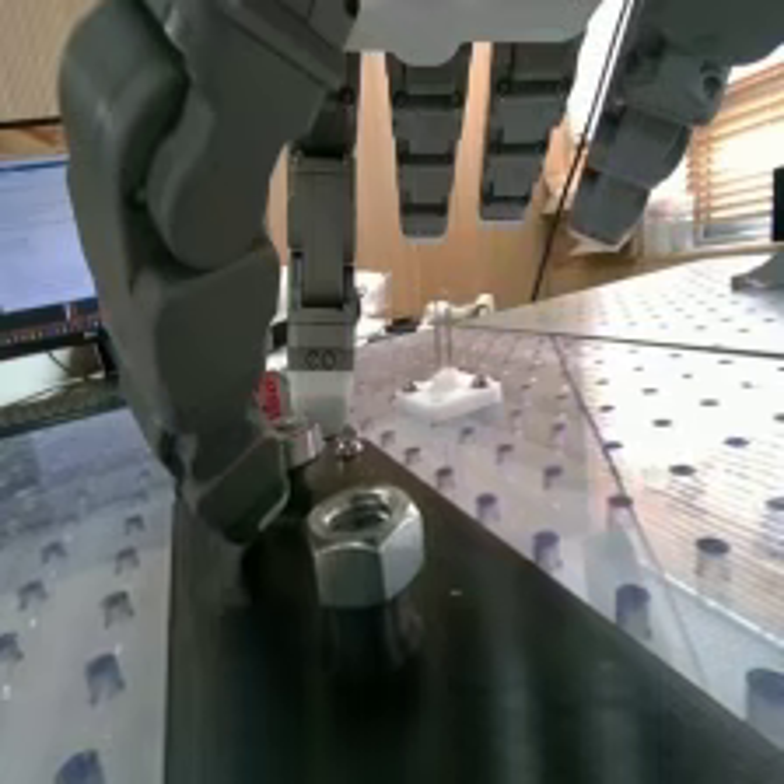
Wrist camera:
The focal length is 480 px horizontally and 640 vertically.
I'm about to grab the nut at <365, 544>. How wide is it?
The width across the nut at <365, 544> works out to 18 mm.
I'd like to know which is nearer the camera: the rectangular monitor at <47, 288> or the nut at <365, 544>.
In this photo, of the rectangular monitor at <47, 288> and the nut at <365, 544>, the one closer to the camera is the nut.
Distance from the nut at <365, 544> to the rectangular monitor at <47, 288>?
The segment joining the rectangular monitor at <47, 288> and the nut at <365, 544> has a length of 1073 mm.
